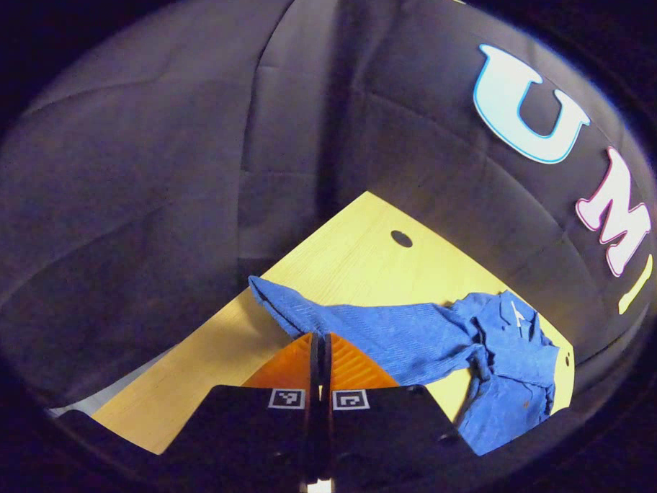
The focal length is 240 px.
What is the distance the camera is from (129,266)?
0.421 metres

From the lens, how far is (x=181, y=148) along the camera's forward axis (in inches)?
14.91

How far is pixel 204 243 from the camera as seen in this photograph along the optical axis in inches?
24.78

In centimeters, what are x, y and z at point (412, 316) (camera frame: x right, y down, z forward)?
(13.1, 12.2, 32.4)

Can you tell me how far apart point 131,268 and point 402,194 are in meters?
0.745

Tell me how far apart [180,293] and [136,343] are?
306 mm

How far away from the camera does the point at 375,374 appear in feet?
0.298

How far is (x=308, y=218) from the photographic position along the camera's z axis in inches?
31.85

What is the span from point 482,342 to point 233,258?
806 millimetres

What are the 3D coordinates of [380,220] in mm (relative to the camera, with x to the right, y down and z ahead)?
(125, -72, 539)

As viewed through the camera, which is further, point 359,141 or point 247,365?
point 359,141

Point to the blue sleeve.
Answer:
[305, 316]

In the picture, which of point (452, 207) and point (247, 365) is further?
point (452, 207)

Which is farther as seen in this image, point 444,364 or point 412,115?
point 412,115

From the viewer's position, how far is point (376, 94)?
42.7 centimetres

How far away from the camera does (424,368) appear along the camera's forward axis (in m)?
0.241

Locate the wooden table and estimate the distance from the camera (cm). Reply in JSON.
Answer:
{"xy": [356, 243], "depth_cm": 43.7}

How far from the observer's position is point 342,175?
624mm

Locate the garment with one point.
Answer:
(507, 352)

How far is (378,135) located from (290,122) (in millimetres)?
228
